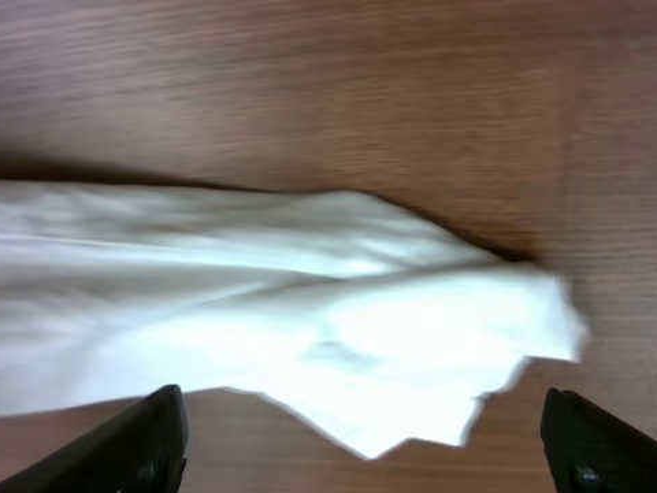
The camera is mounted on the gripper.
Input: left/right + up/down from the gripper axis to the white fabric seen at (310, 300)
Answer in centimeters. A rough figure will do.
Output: 3 centimeters left; 4 centimeters down.
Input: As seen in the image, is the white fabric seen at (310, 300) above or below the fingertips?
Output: Above.
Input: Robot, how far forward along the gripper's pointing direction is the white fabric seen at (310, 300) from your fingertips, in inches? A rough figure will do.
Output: About 4 inches.
